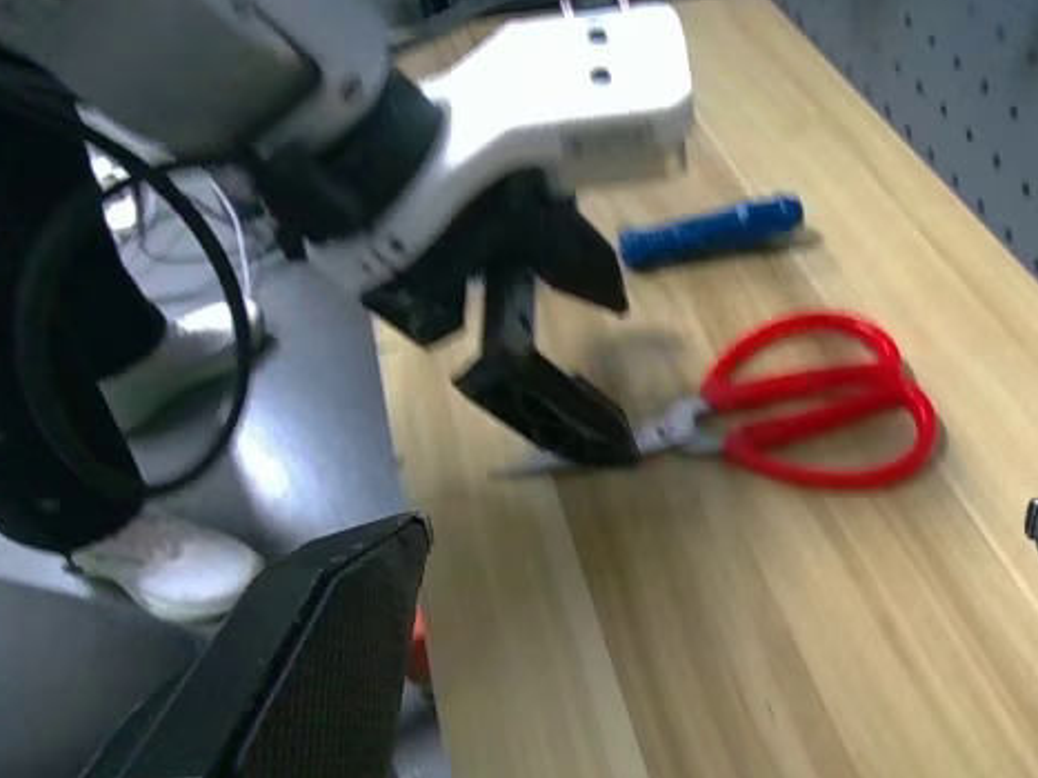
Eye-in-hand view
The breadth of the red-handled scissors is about 8.9 centimetres.
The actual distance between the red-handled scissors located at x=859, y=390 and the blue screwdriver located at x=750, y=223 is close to 10.2 centimetres.
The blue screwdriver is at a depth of 39.6 centimetres.
